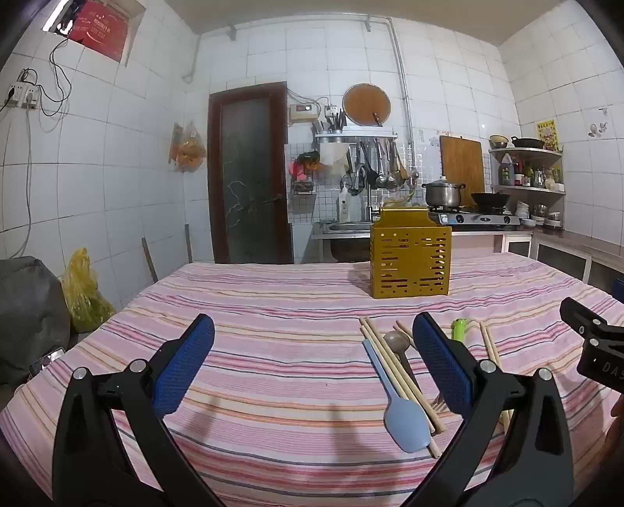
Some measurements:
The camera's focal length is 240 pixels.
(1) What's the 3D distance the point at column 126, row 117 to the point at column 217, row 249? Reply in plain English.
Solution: The distance separating the point at column 126, row 117 and the point at column 217, row 249 is roughly 1.23 metres.
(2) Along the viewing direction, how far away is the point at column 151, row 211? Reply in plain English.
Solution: The distance from the camera to the point at column 151, row 211 is 1.34 metres.
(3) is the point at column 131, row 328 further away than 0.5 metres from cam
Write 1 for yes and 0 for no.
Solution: 0
